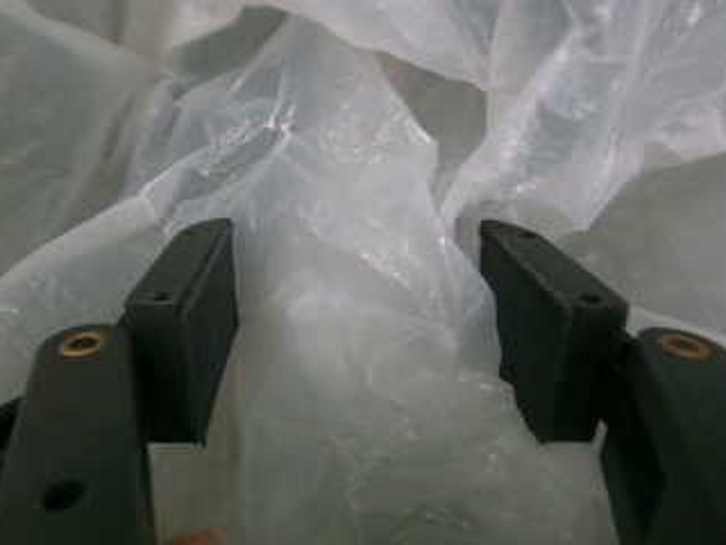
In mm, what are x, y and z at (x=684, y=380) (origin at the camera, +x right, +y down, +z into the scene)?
(44, 15, 71)

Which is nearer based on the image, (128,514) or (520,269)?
(128,514)

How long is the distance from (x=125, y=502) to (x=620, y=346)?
0.247 feet

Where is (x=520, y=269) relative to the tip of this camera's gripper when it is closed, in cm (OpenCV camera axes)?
(3.3, 0.4, -1.2)

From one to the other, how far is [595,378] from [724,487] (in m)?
0.030

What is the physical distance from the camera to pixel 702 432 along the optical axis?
62 millimetres

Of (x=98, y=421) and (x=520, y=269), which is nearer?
(x=98, y=421)

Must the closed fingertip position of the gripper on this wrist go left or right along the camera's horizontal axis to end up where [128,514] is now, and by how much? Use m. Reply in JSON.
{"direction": "left", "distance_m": 0.020}

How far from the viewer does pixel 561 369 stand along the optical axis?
0.275 feet

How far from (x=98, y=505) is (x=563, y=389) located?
0.071 m

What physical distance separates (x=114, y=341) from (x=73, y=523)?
32 mm

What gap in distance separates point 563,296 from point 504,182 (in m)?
0.039

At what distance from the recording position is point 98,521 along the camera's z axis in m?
0.046

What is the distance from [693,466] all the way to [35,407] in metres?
0.079

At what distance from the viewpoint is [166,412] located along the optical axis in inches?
3.15

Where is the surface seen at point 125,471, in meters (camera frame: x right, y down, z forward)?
(-0.026, 0.021, 0.051)

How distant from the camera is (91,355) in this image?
0.069 metres

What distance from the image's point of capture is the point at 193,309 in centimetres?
8.1

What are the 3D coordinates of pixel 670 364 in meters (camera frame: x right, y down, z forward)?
(0.044, 0.013, 0.074)

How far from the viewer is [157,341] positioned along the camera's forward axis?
7.7cm

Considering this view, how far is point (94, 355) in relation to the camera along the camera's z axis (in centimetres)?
6.9

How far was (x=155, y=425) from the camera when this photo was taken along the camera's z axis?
0.080 m

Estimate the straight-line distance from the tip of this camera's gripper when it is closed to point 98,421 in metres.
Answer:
0.062
